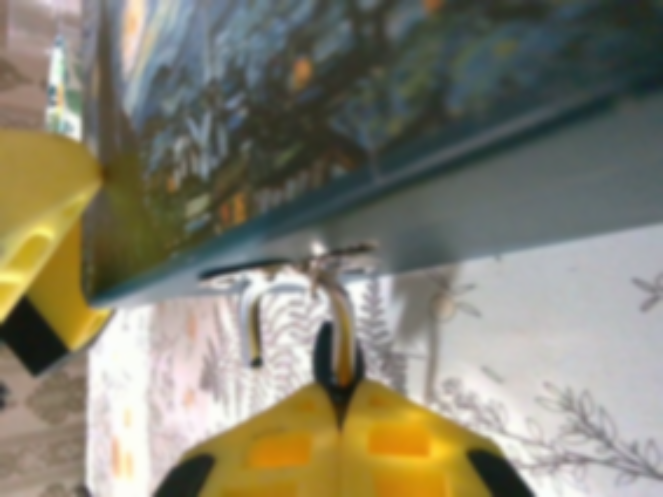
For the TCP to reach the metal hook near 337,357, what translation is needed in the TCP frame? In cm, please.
Left 0.1cm, up 1.0cm, forward 0.4cm.
